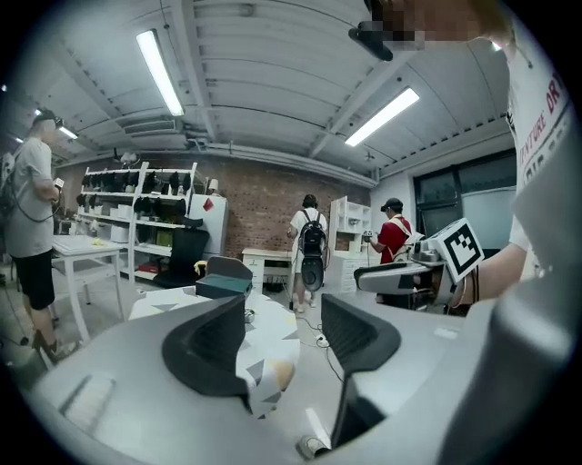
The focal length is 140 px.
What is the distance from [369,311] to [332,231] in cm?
298.2

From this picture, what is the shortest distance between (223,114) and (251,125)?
54.4cm

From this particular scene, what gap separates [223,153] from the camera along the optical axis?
2.338 m

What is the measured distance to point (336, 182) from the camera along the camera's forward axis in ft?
10.588

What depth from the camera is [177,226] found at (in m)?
1.655

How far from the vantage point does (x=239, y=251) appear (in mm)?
2602

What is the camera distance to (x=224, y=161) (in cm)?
256.5

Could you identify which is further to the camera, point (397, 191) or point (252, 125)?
point (397, 191)

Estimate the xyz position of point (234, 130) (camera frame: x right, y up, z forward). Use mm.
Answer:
(-1037, 1932, 2234)

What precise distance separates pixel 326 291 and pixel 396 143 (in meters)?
3.402

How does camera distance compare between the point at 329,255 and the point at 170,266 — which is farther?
the point at 329,255

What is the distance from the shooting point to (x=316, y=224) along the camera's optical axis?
1.739 metres

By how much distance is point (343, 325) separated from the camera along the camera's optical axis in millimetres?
70

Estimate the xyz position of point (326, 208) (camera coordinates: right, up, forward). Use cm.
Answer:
(93.4, 48.2, 313.1)

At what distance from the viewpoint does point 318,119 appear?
1878 millimetres

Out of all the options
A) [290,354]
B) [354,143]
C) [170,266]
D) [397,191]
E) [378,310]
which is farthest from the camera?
[397,191]

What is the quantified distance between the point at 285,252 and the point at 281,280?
581 mm
